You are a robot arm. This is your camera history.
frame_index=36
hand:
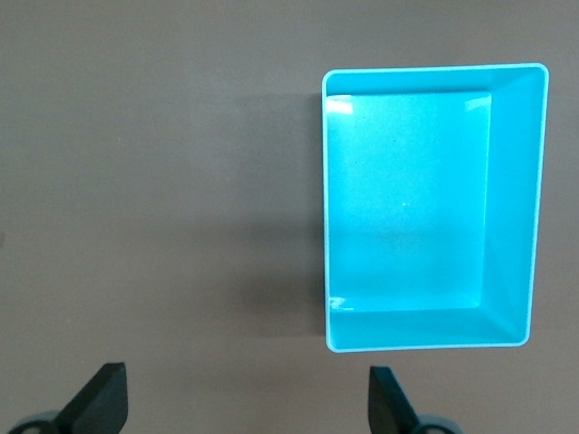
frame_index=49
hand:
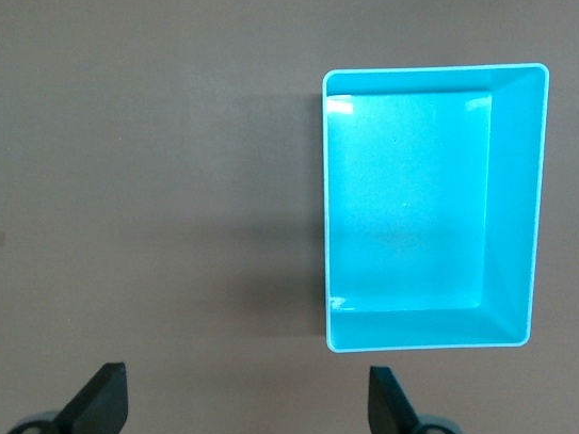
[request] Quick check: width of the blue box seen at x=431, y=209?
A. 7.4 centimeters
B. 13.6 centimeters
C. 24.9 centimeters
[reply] C. 24.9 centimeters
